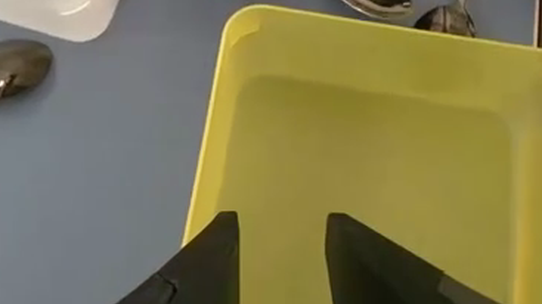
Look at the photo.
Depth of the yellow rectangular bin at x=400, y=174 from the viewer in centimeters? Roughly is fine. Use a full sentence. The estimated depth of the yellow rectangular bin at x=400, y=174 from the camera is 29 cm.
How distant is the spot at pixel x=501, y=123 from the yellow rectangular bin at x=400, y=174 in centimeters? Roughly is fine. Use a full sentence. The distance separating the yellow rectangular bin at x=400, y=174 and the spot at pixel x=501, y=123 is roughly 7 cm.
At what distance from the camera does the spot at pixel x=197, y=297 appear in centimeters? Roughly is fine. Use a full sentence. Relative to the camera, the spot at pixel x=197, y=297 sits at a depth of 7 cm.
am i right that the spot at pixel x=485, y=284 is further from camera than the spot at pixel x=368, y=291 Yep
